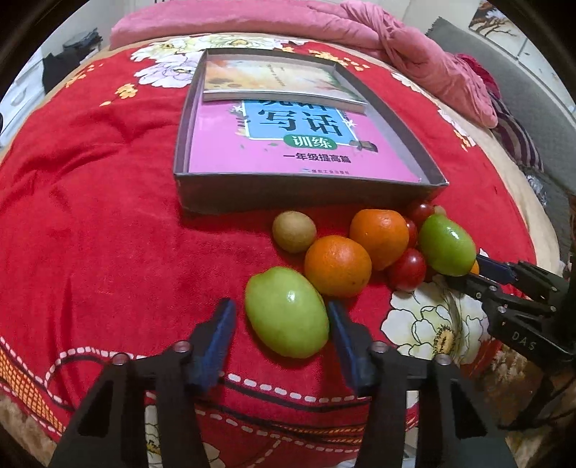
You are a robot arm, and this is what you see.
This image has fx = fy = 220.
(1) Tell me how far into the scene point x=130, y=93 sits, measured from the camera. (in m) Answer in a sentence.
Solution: Point x=130, y=93 lies at roughly 0.173 m from the camera.
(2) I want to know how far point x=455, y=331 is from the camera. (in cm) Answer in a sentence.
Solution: Along the camera's viewing axis, point x=455, y=331 is 13.9 cm out.
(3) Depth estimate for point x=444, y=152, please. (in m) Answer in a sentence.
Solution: In this image, the depth of point x=444, y=152 is roughly 0.258 m.
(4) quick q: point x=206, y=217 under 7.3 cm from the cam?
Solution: no
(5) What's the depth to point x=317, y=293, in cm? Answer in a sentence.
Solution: From the viewpoint of this photo, point x=317, y=293 is 11.3 cm away.
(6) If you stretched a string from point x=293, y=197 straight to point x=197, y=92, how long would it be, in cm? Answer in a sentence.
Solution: Point x=293, y=197 and point x=197, y=92 are 16.5 cm apart.
